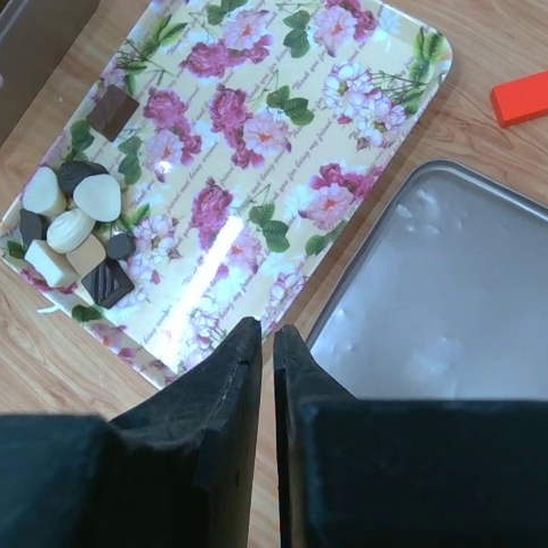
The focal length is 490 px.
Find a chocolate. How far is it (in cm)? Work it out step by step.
Position in the image: (118, 105)
Endpoints: (98, 130), (126, 92)
Size in the image = sqrt((126 - 98)^2 + (130 - 92)^2) = 47 px
True size ≈ 3.4 cm
Distance = focal length * true size / size in the image = 490 * 3.4 / 47 = 35.4 cm
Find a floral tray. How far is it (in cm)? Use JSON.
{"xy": [282, 88], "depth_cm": 34.3}
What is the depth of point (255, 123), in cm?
34.3
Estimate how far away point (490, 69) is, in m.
0.323
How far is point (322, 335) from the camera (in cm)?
31.8
